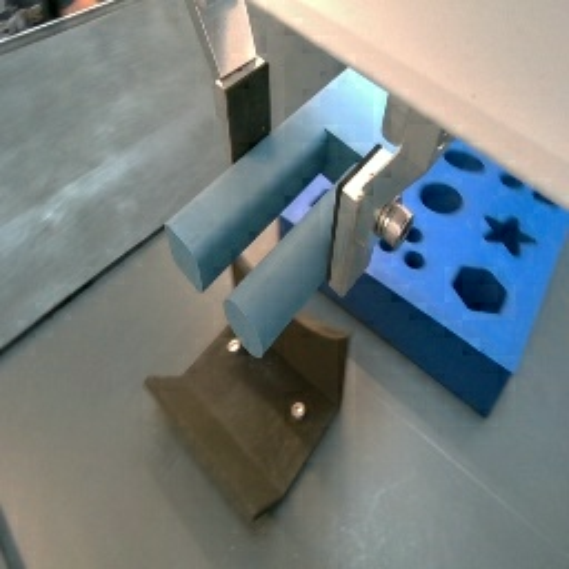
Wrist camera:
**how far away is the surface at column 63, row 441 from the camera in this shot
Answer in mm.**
Around 287 millimetres

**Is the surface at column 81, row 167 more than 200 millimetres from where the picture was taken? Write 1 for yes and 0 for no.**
1

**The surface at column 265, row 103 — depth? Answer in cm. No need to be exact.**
Around 14 centimetres

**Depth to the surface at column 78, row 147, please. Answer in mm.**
Around 390 millimetres

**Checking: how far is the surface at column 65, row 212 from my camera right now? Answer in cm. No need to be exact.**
Around 38 centimetres

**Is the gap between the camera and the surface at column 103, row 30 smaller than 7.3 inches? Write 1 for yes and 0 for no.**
0

